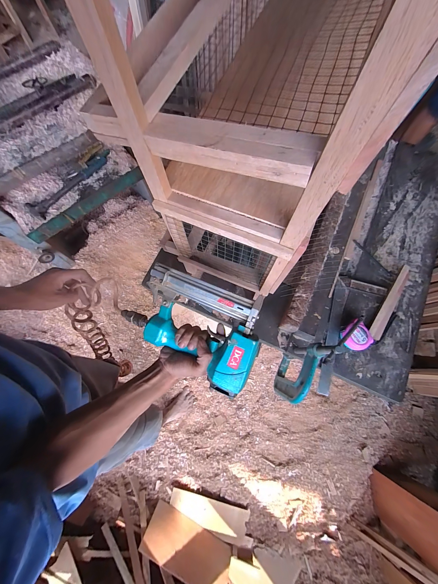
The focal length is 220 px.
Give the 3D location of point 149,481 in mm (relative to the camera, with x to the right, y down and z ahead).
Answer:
(-338, 922, 1096)

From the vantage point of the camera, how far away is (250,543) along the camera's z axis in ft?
3.606

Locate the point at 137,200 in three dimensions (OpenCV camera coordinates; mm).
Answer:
(-493, -554, 1358)

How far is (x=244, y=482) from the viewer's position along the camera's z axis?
3.681ft

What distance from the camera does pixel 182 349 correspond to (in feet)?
1.278

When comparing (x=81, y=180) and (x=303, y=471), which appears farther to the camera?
(x=303, y=471)

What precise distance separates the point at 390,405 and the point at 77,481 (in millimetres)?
1467

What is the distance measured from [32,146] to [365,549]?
235.6 cm

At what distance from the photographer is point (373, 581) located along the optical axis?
3.807ft

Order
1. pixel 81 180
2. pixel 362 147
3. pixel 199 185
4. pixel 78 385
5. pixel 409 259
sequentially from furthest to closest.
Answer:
pixel 81 180 > pixel 409 259 > pixel 78 385 > pixel 199 185 > pixel 362 147

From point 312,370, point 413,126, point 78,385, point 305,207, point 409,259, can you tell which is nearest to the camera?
point 305,207

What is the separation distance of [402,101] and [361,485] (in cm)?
170.2

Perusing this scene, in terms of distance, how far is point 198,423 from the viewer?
1.172 metres

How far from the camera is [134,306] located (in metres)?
1.261

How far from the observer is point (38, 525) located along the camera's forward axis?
0.251 meters

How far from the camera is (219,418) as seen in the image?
1174 mm

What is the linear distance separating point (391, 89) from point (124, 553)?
1.656m

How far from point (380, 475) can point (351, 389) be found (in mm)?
452

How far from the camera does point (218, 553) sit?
3.394ft

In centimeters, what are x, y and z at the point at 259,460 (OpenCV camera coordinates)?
(20.8, 86.7, 115.7)

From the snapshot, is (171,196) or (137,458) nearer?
(171,196)

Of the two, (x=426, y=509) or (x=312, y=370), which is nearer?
(x=312, y=370)

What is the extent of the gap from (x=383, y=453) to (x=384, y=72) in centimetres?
168.8
